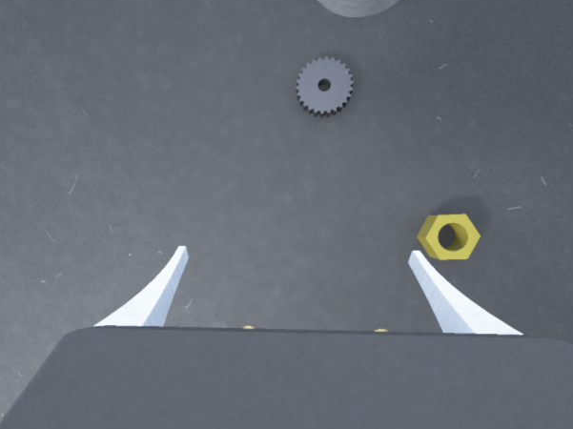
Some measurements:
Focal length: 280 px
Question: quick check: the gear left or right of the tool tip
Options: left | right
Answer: right

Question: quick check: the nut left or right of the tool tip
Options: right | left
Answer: right

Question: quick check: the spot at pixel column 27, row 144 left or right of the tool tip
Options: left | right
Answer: left

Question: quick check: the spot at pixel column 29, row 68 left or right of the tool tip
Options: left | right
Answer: left

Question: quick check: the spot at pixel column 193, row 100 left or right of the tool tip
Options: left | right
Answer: left

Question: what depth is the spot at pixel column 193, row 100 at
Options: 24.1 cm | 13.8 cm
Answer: 24.1 cm

